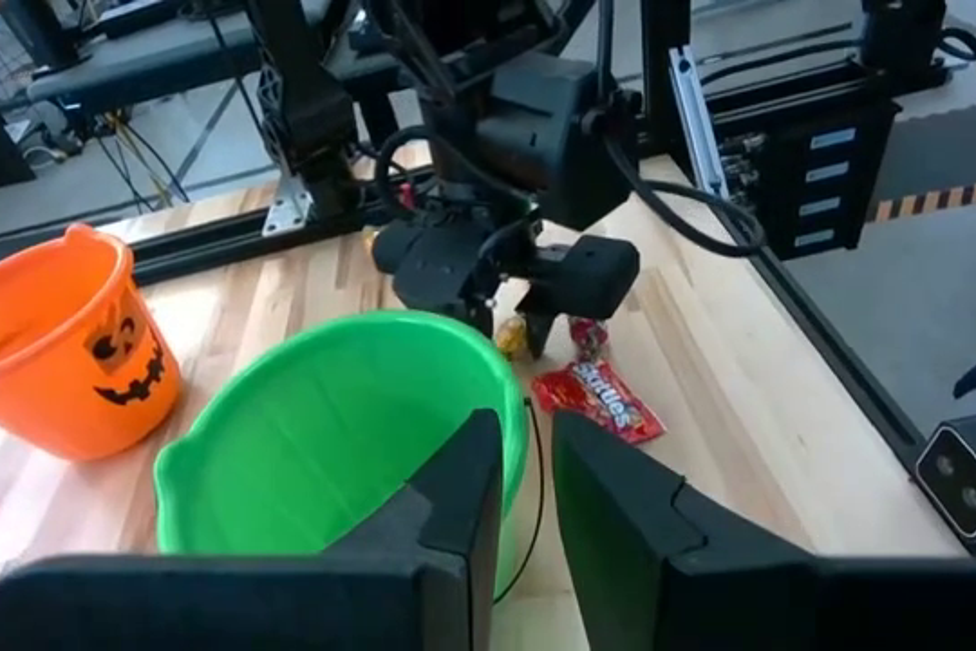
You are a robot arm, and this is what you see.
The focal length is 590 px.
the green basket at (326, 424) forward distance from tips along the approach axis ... 20.5 centimeters
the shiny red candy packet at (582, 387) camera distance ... 39.8 centimeters
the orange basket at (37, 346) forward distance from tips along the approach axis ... 24.5 centimeters
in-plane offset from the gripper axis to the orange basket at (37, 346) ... 28.8 centimeters to the left; 7.9 centimeters down
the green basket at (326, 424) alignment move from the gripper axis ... 9.6 centimeters to the left; 11.2 centimeters down
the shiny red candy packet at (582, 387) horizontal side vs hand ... Right
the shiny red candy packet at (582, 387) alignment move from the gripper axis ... 6.3 centimeters to the right; 11.7 centimeters down
